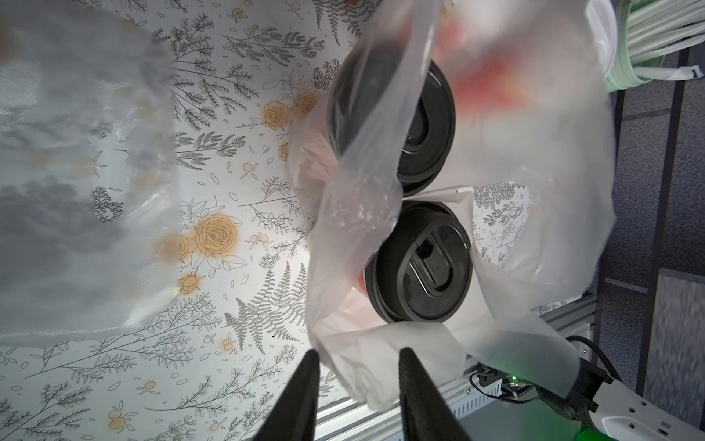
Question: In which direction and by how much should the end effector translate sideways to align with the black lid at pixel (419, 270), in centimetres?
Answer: Right: 4.0 centimetres.

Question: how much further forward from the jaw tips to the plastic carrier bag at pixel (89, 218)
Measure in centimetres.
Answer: 14.3 centimetres.

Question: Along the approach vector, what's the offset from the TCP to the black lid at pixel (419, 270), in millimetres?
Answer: 64 millimetres.

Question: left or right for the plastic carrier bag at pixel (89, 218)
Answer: Left.

